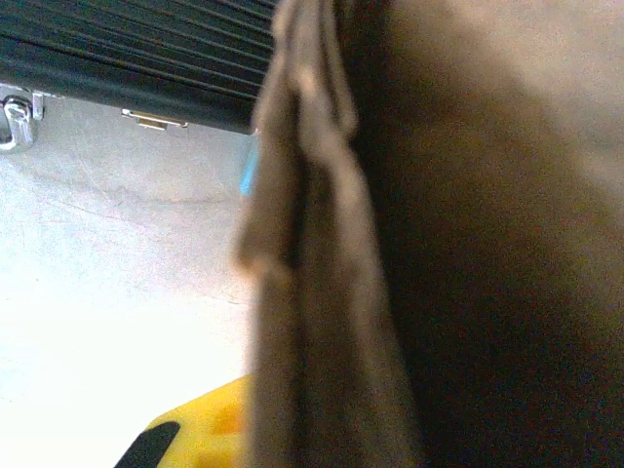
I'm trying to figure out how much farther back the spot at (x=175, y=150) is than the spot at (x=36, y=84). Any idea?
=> ~8.4cm
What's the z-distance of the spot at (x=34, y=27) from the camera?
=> ~11.9cm
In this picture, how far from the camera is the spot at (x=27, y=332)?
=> ~21.7cm
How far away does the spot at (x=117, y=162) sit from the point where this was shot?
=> ~20.3cm
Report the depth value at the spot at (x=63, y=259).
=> ~21.0cm
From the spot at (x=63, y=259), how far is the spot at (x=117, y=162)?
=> ~6.3cm
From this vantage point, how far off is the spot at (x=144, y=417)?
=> ~27.6cm
